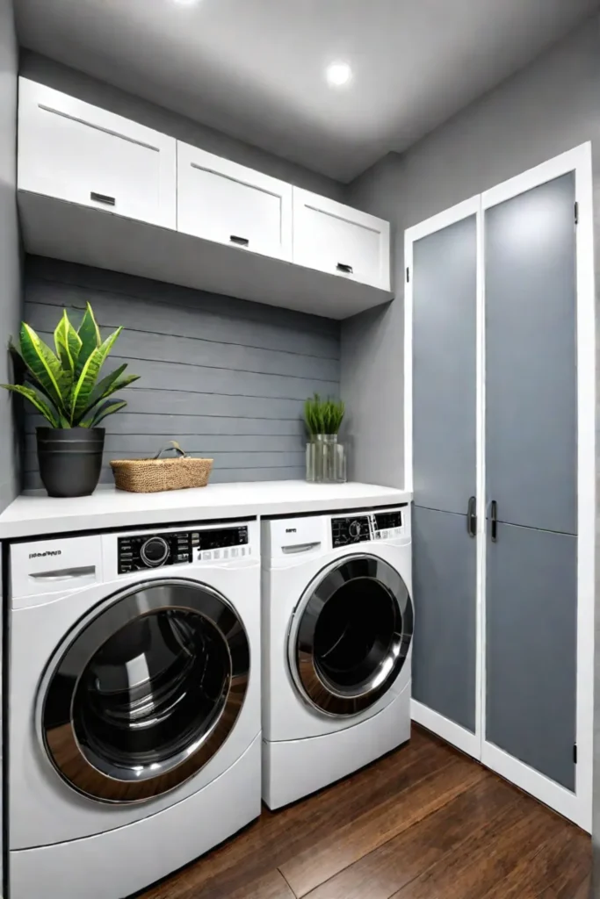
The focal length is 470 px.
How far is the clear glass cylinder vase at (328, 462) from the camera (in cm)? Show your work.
Endpoints: (325, 434), (325, 483)
Physical size ≈ 25.4 cm
Apparent size = 483 − 434 = 49 px
Distance from the camera = focal length × physical size ÷ apparent size = 470 × 25.4 ÷ 49 = 243.6 cm
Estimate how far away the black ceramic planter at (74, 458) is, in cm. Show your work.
Endpoints: (70, 428), (70, 497)
Physical size ≈ 23.3 cm
Apparent size = 497 − 428 = 69 px
Distance from the camera = focal length × physical size ÷ apparent size = 470 × 23.3 ÷ 69 = 158.7 cm
